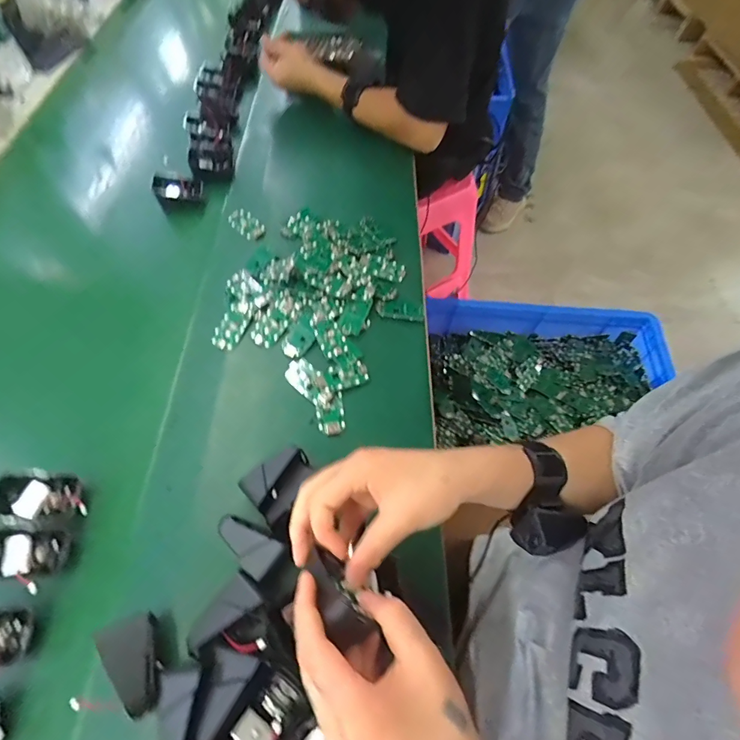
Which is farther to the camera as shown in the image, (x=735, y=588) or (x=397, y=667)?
(x=397, y=667)

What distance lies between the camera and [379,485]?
29.4 cm

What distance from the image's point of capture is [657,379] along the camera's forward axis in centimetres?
84.6

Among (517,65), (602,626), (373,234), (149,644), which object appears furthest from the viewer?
(517,65)

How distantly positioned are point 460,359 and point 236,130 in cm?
62.1

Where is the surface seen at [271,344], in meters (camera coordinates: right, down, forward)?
(-0.122, -0.032, 0.514)

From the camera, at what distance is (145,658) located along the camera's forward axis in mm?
322

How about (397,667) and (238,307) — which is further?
(238,307)

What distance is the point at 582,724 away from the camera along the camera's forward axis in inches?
9.98

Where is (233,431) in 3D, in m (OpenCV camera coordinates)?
(-0.152, 0.069, 0.464)

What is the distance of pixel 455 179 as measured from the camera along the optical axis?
1.110m

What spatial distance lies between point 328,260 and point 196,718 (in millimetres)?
481

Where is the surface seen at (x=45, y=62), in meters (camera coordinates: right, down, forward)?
(-0.747, -0.708, 0.959)

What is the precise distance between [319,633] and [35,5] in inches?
52.55

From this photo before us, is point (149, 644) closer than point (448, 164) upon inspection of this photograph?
Yes

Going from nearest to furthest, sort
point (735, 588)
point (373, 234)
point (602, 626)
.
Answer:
1. point (735, 588)
2. point (602, 626)
3. point (373, 234)

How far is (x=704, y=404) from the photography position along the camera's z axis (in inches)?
10.58

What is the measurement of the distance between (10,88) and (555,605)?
1.207m

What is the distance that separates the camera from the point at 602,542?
0.299 m

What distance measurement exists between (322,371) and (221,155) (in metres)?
0.448

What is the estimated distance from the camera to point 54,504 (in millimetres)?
406

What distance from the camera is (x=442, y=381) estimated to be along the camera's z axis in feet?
2.850
